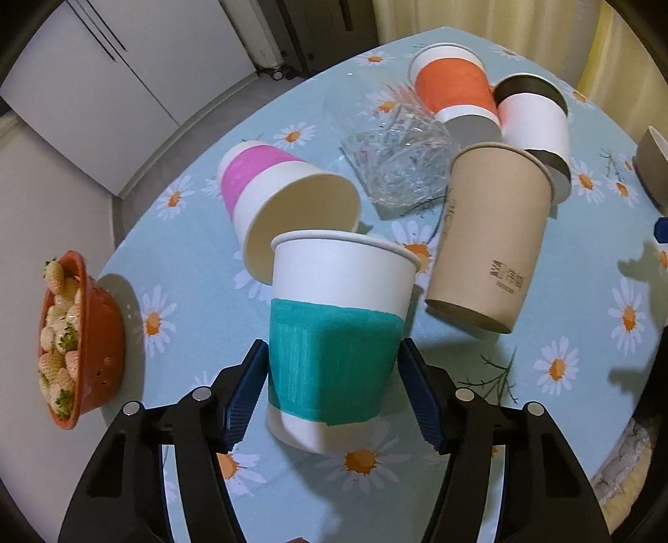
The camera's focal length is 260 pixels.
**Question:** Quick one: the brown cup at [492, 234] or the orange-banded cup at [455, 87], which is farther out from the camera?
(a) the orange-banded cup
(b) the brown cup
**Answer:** a

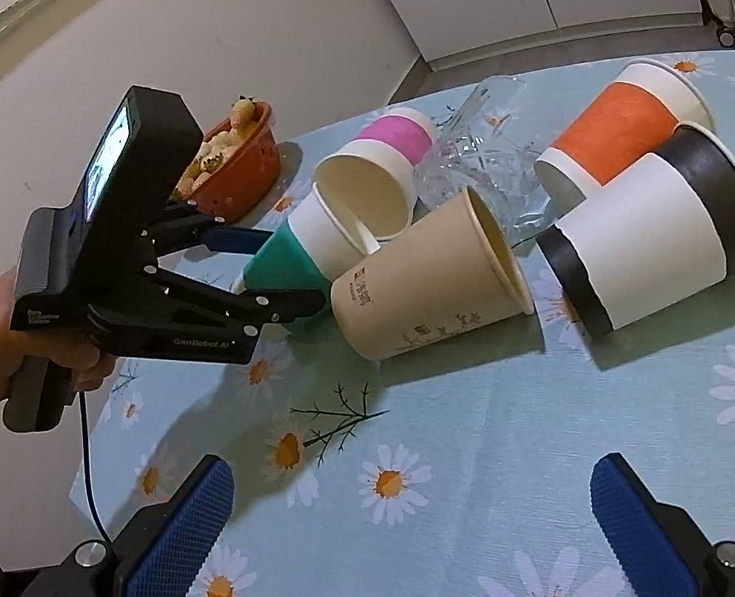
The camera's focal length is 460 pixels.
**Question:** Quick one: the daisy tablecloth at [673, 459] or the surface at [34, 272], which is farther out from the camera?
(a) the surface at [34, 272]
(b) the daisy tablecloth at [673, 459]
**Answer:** a

